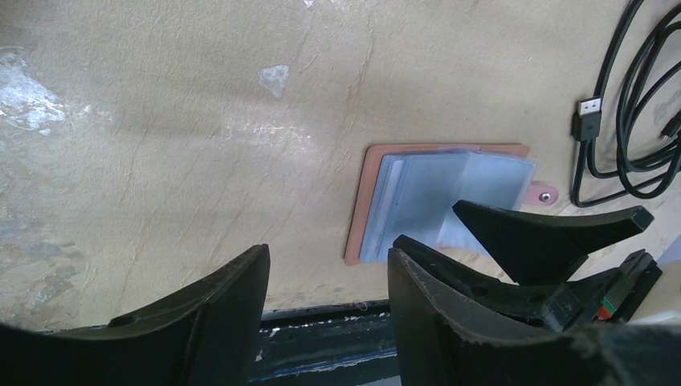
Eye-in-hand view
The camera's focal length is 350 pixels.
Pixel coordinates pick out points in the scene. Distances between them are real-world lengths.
distance the point at <548, 228> to the point at <355, 248>	0.14 metres
dist the point at <128, 308> to the point at <483, 66>	0.29 metres
estimated 3D distance, the point at <312, 18> to the point at <230, 215>	0.13 metres
front-most of the point at <312, 18>, the point at <128, 308>	the point at <312, 18>
the point at <184, 26> depth (from camera)	0.16 metres
the point at <483, 66> depth estimate	0.24 metres
sensor-to-point at <230, 215> distance	0.22 metres
